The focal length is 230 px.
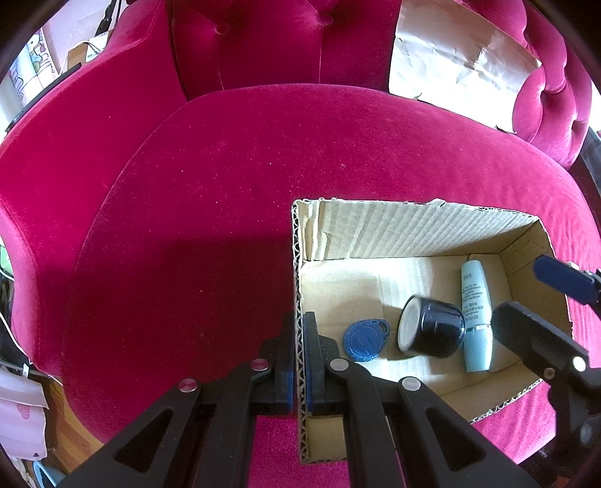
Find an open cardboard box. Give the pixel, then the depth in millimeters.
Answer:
(412, 229), 126 millimeters

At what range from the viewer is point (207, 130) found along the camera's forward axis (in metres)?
0.26

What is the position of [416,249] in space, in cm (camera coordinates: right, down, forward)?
(8.7, -0.7, 15.1)

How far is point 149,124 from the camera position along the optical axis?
284 millimetres

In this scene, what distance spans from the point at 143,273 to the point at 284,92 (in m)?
0.33

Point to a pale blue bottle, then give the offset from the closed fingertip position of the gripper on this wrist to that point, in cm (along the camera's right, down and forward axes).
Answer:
(475, 315), offset (13.1, 0.7, -0.3)

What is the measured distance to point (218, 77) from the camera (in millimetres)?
324

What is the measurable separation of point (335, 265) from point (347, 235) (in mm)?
34

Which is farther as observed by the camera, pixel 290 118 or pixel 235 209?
pixel 290 118

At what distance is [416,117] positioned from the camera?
0.26 metres

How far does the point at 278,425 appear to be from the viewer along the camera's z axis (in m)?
0.12

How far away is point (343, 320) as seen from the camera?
14.7cm

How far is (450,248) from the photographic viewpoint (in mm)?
150

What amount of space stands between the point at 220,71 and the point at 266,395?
0.49 m

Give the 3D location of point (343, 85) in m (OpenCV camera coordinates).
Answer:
(0.081, -0.301, 0.312)

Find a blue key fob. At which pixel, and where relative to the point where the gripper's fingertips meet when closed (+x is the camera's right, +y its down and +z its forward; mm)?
(366, 340), offset (44, 17, 4)

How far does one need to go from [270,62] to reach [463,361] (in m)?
0.49

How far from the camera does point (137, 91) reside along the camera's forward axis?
23.0 cm

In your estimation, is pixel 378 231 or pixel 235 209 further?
pixel 235 209

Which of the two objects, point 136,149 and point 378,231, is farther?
point 136,149

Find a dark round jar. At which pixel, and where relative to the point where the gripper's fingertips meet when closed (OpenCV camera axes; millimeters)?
(432, 330), offset (78, 6, -20)
